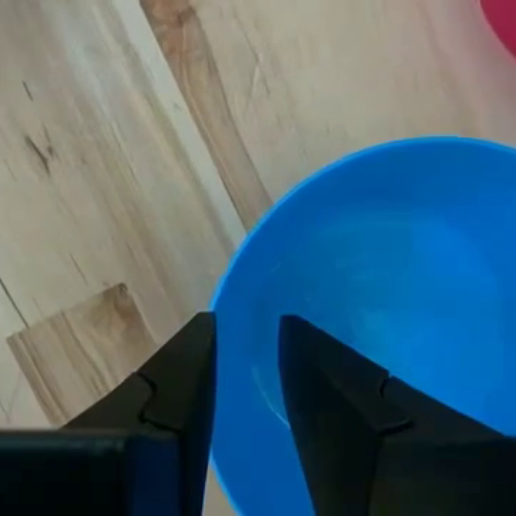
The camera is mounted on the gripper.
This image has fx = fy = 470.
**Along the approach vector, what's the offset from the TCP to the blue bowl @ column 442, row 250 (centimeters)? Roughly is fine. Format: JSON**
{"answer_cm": 5}

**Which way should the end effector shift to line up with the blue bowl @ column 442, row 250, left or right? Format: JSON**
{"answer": "right"}

